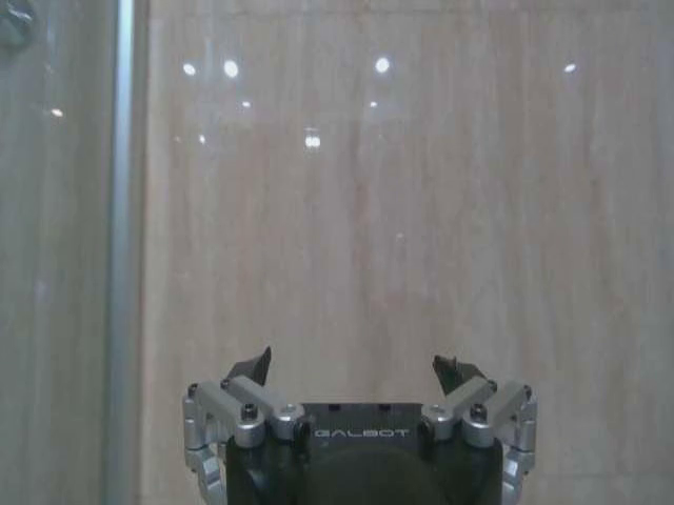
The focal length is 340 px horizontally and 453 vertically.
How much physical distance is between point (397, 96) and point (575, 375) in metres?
0.448

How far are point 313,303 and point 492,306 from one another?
0.290 meters

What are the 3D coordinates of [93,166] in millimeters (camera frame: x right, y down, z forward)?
(-387, -114, 547)

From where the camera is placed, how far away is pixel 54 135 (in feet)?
1.857

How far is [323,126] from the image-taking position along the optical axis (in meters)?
0.592

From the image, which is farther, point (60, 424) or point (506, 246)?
point (506, 246)

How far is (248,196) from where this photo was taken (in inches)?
22.66

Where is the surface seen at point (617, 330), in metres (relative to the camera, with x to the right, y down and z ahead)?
(0.452, 0.083, 0.545)

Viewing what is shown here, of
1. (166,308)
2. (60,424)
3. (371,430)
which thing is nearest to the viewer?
(371,430)

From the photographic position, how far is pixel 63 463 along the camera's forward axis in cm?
45.8

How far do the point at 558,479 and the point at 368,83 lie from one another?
0.564m

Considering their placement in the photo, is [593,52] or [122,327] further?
[593,52]

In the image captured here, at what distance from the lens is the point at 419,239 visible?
0.569m

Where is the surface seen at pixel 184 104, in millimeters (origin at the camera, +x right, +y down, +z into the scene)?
(-266, -206, 602)

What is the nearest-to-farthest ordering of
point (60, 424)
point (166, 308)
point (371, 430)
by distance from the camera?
point (371, 430) < point (60, 424) < point (166, 308)

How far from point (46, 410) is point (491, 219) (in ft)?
2.244

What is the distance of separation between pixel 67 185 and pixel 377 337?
528 mm

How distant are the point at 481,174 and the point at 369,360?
30.4cm

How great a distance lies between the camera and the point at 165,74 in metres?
0.612

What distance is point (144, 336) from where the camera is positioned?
542mm

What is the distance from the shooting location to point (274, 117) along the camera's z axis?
0.595 m

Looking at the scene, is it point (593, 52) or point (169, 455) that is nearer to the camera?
point (169, 455)

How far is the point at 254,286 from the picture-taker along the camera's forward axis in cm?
55.5
